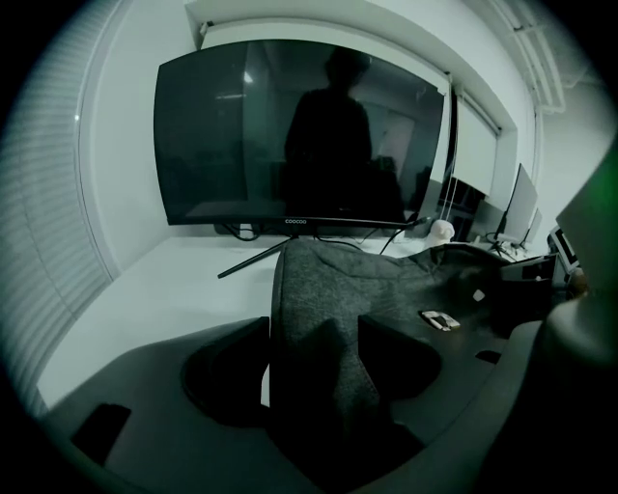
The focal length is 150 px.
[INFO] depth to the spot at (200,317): 188 mm.
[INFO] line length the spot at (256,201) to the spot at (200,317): 230 mm.
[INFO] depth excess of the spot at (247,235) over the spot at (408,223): 96 mm.
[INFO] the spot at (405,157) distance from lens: 244 mm.
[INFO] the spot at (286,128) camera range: 204 mm.
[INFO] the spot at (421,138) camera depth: 222 mm.
